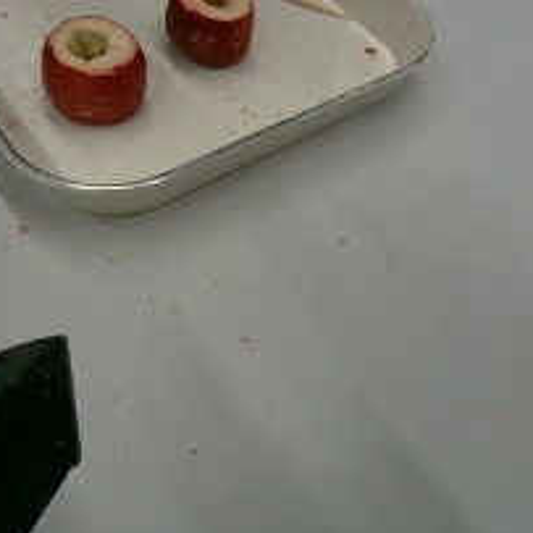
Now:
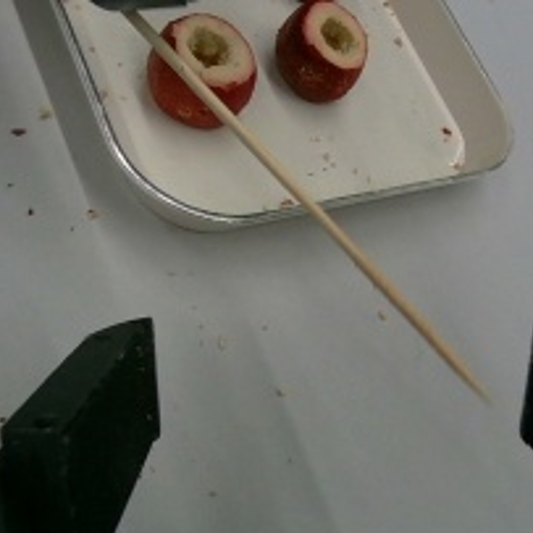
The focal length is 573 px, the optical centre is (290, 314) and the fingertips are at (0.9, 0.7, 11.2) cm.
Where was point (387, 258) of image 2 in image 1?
[336, 185]
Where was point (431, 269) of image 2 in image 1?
[388, 181]
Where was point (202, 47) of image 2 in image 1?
[85, 48]
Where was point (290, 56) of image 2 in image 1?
[178, 30]
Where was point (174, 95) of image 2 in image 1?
[69, 98]
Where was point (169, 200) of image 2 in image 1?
[75, 185]
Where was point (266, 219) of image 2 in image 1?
[187, 175]
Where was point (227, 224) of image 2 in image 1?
[146, 191]
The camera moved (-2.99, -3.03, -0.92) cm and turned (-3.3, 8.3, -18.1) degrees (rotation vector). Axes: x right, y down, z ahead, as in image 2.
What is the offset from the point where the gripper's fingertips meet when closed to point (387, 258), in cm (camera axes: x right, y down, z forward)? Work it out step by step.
In image 1: (336, 185)
Lens distortion: small
Without the rotation = (336, 185) rotated by (3.3, -8.3, 18.1) degrees = (298, 159)
Shift in y = 159 − 258 = -99 px
Pixels from centre = 159 − 314 = -155 px
Depth = (focal length × move down − pixels from centre × move ahead) / shift = (573 × (-3.03) − (-155) × (-0.92)) / (-99) = (-1736.19 − 142.6) / (-99) = -1878.79 / (-99) = 19.0 cm
Right of the camera = (x − centre x) × depth / focal length = (387 − 290) × 19.0 / 573 = 3.2 cm
Down from the camera = (y − centre y) × depth / focal length = (258 − 314) × 19.0 / 573 = -1.9 cm
From the fingertips = (right, down, depth) − fingertips = (3.2, -1.9, 19.0) − (0.9, 0.7, 11.2) = (2.3, -2.6, 7.8) cm
Between the fingers? no
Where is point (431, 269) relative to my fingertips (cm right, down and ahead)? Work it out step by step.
In image 1: (388, 181)
Lens distortion: small
Without the rotation = (388, 181) rotated by (3.3, -8.3, 18.1) degrees = (347, 173)
Shift in y = 173 − 269 = -96 px
Pixels from centre = 173 − 314 = -141 px
Depth = (focal length × move down − pixels from centre × move ahead) / shift = (573 × (-3.03) − (-141) × (-0.92)) / (-96) = (-1736.19 − 129.72) / (-96) = -1865.91 / (-96) = 19.4 cm
Right of the camera = (x − centre x) × depth / focal length = (431 − 290) × 19.4 / 573 = 4.8 cm
Down from the camera = (y − centre y) × depth / focal length = (269 − 314) × 19.4 / 573 = -1.5 cm
From the fingertips = (right, down, depth) − fingertips = (4.8, -1.5, 19.4) − (0.9, 0.7, 11.2) = (3.9, -2.2, 8.2) cm
Between the fingers? no
